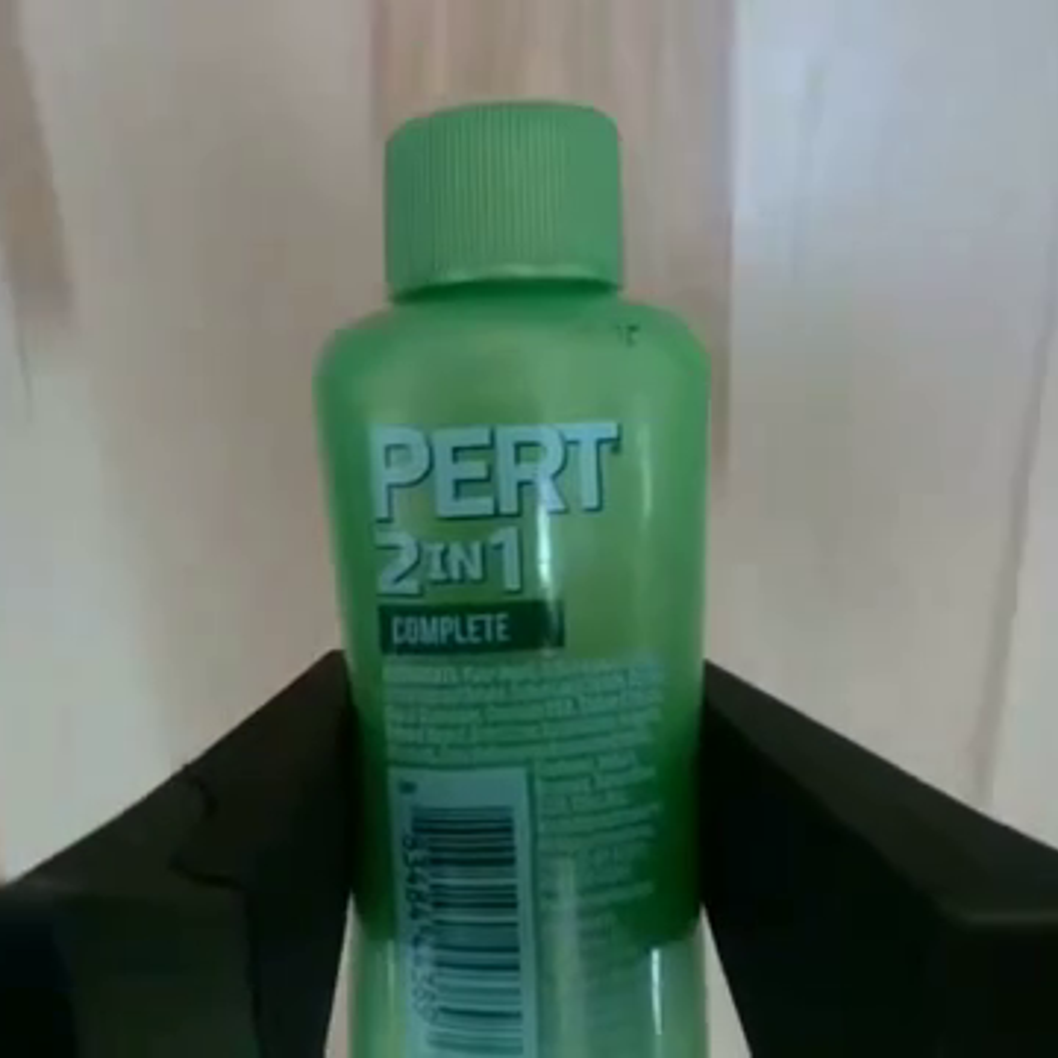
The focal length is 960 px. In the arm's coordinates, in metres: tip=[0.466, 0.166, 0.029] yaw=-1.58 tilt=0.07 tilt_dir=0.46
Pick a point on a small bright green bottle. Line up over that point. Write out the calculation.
Small bright green bottle: pixel (512, 559)
Going straight down, the gripper lands at: (523, 695)
Offset right in the picture ≈ -0.003 m
Offset up in the picture ≈ 0.024 m
Picture right, in the arm's axes = (cos(yaw), sin(yaw)) = (cos(-1.58), sin(-1.58)) = (-0.009, -1.000)
Picture up, in the arm's axes = (-sin(yaw), cos(yaw)) = (1.000, -0.009)
Move = offset right × picture right + offset up × picture up = -0.003 × (-0.009, -1.000) + 0.024 × (1.000, -0.009) = (0.024, 0.003) m
Goal = tip + move = (0.466, 0.166) + (0.024, 0.003) = (0.490, 0.169) m
Length of the move = √(0.024² + 0.003²) = 0.024 m
Lined up to begin with (within 0.02 m)? 0.024 ≥ 0.02, so no
